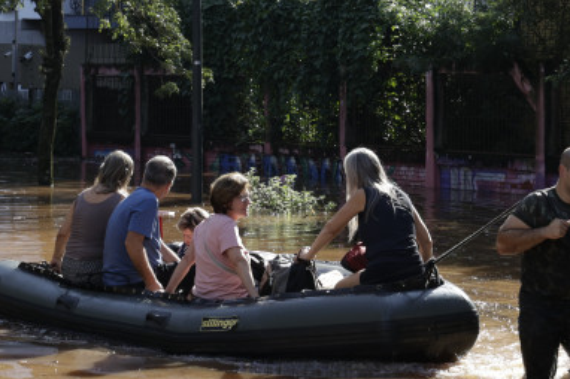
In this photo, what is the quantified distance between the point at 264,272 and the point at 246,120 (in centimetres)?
2146

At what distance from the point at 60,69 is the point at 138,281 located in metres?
15.1

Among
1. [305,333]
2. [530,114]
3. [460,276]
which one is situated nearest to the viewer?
[305,333]

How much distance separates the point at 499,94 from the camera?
1036 inches

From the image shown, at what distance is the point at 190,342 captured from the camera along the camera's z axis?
987 centimetres

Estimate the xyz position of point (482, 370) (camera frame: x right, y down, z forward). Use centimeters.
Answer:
(135, 123, 970)

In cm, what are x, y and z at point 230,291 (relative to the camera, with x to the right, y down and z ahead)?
(-39, 74, 1021)

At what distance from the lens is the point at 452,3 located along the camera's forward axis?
87.8 feet

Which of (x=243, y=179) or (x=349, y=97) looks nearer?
(x=243, y=179)

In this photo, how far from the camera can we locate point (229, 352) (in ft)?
32.1

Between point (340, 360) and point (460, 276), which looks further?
point (460, 276)

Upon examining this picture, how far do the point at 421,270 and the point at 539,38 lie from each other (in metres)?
16.1

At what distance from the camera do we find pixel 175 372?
31.0ft

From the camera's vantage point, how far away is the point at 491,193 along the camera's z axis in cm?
2586

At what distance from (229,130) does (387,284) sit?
74.6 ft

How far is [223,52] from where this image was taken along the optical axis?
31545mm

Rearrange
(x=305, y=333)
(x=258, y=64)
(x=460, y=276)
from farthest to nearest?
(x=258, y=64), (x=460, y=276), (x=305, y=333)

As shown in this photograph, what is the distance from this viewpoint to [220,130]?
32.4 meters

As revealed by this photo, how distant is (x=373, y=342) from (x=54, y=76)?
55.0 ft

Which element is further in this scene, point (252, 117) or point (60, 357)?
point (252, 117)

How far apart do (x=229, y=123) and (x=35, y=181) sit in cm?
617

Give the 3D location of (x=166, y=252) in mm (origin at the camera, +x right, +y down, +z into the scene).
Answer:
(-975, 520, 11588)

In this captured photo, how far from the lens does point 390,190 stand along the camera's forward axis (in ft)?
31.9
